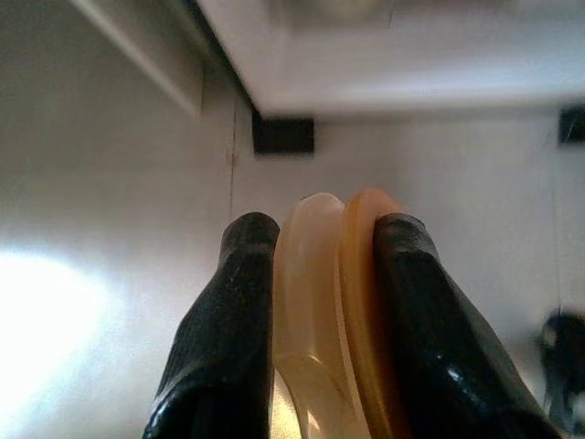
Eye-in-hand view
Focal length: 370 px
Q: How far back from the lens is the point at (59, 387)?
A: 74.4cm
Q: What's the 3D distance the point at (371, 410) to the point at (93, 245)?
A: 83.1cm
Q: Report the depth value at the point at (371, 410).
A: 6.2cm
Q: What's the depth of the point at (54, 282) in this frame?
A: 77.2cm
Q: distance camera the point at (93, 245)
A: 77.1cm
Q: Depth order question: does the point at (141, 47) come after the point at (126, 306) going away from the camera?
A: nope
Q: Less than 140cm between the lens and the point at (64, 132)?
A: yep
